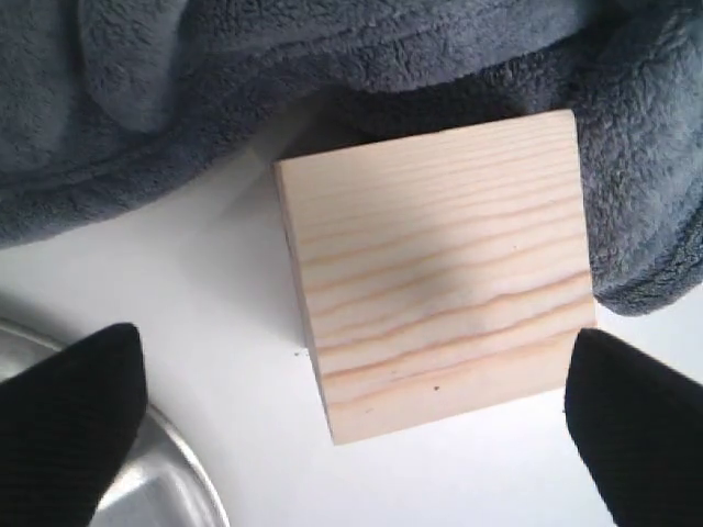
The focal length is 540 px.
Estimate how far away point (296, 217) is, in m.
0.134
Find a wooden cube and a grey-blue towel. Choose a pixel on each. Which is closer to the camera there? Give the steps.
Wooden cube: at (439, 276), depth ≈ 14.1 cm
Grey-blue towel: at (221, 99), depth ≈ 17.9 cm
Comparison: 14.1 < 17.9
Answer: wooden cube
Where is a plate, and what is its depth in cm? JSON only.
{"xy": [185, 483], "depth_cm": 21.4}
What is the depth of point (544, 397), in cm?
24.9
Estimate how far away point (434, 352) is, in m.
0.143
